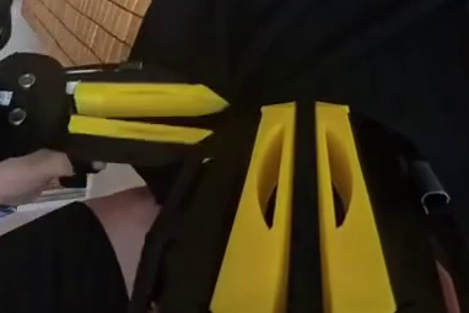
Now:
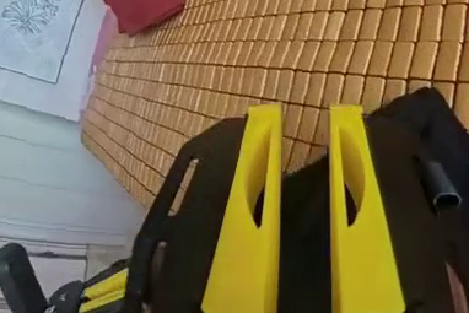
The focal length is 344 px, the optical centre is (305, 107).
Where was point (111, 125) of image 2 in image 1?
out of view
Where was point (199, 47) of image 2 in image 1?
out of view
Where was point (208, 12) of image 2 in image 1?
out of view
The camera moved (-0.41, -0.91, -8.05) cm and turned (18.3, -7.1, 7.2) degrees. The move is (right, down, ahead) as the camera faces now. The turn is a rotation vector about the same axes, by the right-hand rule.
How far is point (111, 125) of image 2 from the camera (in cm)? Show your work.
Same point in image 1: out of view, so can't triangulate
Estimated depth ≈ 75.1 cm
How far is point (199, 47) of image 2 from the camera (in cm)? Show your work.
Same point in image 1: out of view, so can't triangulate
Estimated depth ≈ 53.7 cm
